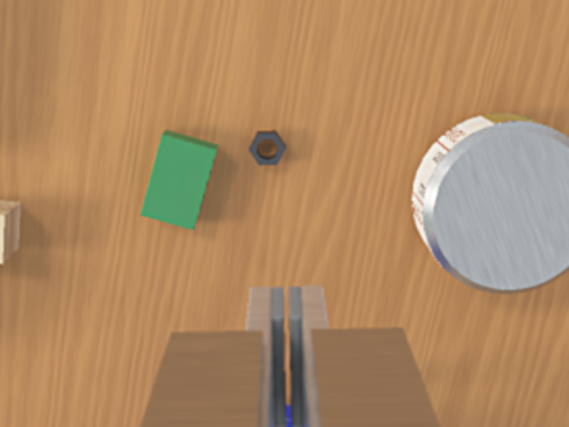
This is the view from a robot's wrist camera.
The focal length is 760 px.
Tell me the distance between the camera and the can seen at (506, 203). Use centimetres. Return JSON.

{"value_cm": 35.5}

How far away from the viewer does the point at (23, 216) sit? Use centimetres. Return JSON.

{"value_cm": 38.9}

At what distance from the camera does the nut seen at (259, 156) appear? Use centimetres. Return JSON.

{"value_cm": 37.4}

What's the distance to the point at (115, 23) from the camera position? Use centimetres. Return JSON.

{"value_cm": 36.3}

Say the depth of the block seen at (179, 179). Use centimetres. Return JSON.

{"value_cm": 36.9}

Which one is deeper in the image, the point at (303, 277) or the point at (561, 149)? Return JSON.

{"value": "point at (303, 277)"}

